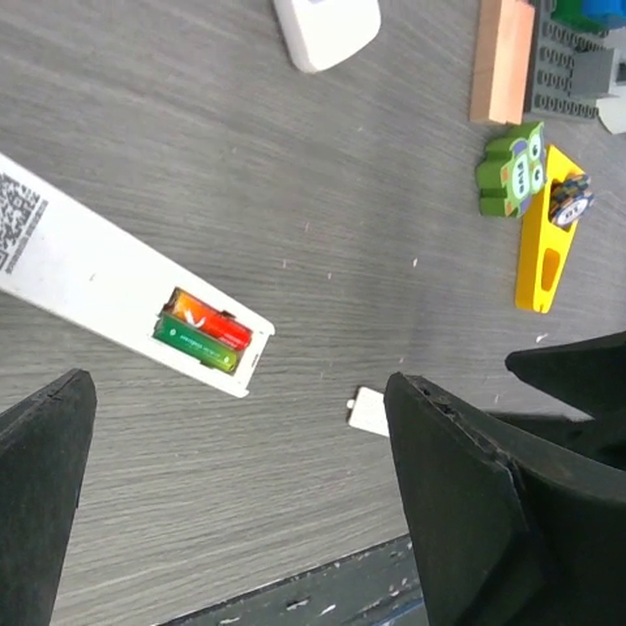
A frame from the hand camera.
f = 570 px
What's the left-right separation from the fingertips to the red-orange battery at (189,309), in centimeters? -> For the red-orange battery at (189,309): 2.4 centimeters left.
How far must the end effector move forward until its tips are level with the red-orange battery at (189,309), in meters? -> That'd be 0.059 meters.
